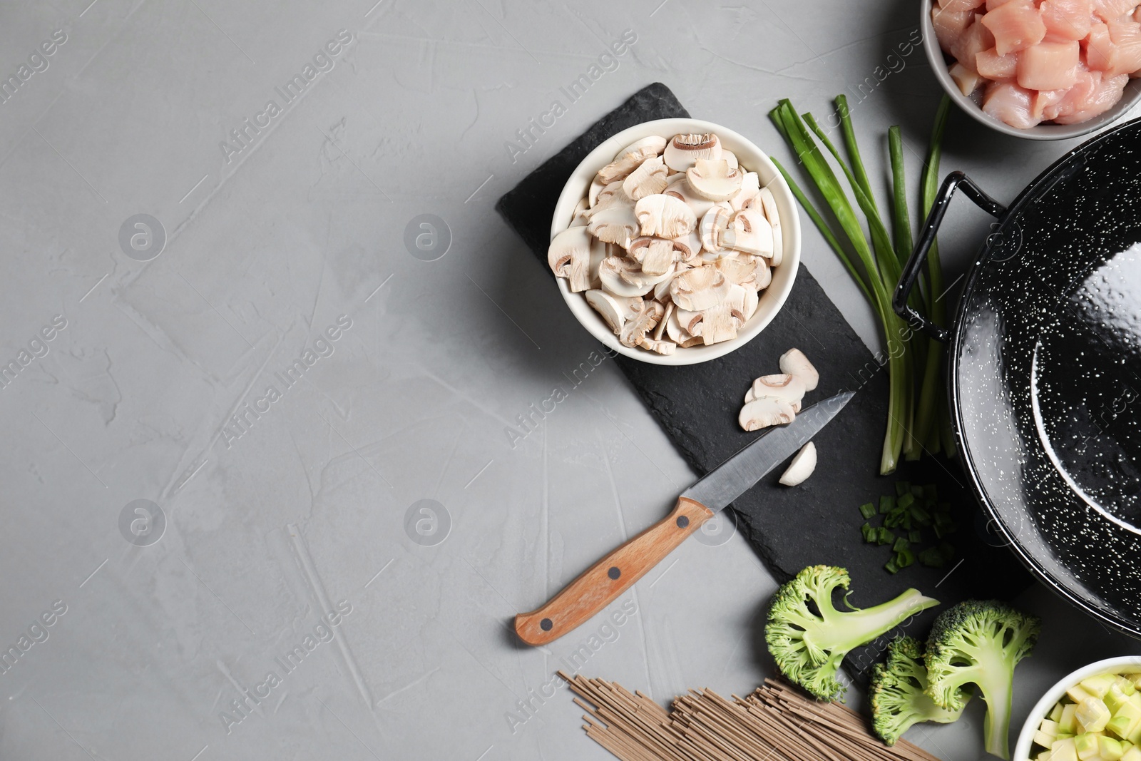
In camera coordinates, the green onion at 878,262 has a depth of nineteen inches.
The camera sees point 549,159 at a depth of nineteen inches.
Measured point to point, the paring knife at 674,526 and the white ceramic bowl at 750,165 are seven inches apart.
Relative to the camera, the white ceramic bowl at 750,165 sits at a depth of sixteen inches.
The range from the camera to point 346,473 is nineteen inches.
The distance of point 926,371 from the green onion at 878,262 is about two inches.
Point 346,473 and the broccoli floret at 826,627 are ten inches apart.
Along the camera's viewing axis, the paring knife is eighteen inches out.
